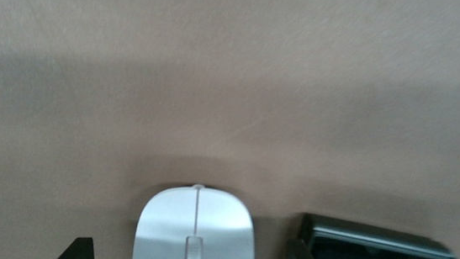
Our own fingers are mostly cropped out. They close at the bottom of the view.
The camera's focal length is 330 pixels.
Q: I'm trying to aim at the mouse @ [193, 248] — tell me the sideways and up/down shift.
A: right 0.1in, then up 0.5in
